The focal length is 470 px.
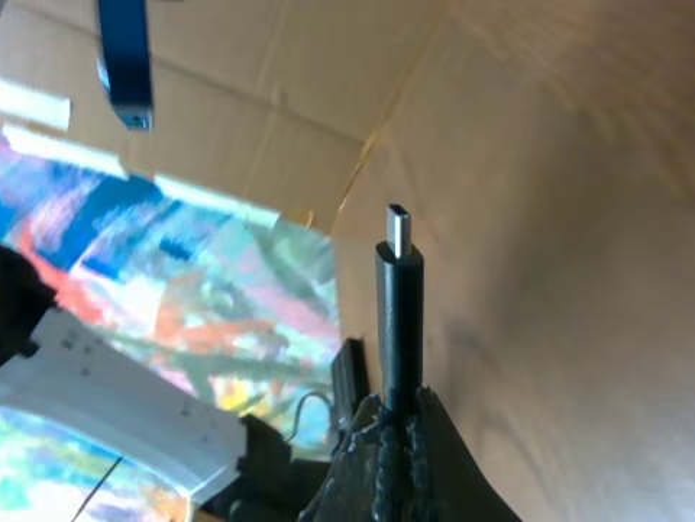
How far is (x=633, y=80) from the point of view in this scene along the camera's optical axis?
1.039ft

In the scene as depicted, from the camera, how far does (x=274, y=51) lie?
76.2 centimetres

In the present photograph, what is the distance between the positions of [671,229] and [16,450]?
1700 millimetres

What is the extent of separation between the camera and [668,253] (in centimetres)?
25.6

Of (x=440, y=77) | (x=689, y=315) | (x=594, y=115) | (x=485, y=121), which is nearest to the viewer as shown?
(x=689, y=315)

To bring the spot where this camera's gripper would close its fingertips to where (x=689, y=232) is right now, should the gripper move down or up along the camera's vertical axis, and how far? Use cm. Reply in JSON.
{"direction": "up", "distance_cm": 5.0}

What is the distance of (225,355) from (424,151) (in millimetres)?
811

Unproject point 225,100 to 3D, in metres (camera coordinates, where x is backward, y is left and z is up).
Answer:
(-0.806, 0.203, 0.269)

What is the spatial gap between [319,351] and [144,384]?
0.873 m

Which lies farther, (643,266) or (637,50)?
(637,50)

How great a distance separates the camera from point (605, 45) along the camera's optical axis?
0.354m

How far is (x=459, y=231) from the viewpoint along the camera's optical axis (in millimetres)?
487

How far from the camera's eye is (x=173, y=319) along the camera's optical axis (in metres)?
1.124

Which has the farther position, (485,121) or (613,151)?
(485,121)

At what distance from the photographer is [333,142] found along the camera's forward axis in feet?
2.826

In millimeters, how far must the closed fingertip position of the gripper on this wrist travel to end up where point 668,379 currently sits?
218

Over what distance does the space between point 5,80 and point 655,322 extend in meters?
0.952

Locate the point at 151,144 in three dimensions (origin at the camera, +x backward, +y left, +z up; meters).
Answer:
(-0.851, 0.340, 0.204)

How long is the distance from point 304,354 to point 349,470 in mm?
1197

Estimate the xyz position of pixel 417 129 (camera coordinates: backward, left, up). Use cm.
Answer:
(-68.1, -10.4, 19.2)

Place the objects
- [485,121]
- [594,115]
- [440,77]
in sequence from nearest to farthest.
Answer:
[594,115] → [485,121] → [440,77]

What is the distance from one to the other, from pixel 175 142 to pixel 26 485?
1.287 m

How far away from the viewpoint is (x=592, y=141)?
33.8 cm

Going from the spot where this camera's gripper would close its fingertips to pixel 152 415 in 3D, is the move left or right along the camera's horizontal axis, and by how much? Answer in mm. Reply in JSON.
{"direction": "left", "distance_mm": 158}

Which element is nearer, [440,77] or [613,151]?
[613,151]

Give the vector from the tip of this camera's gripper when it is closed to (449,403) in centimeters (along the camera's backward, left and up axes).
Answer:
(-32.2, -8.5, -9.4)

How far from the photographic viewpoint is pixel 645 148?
291 millimetres
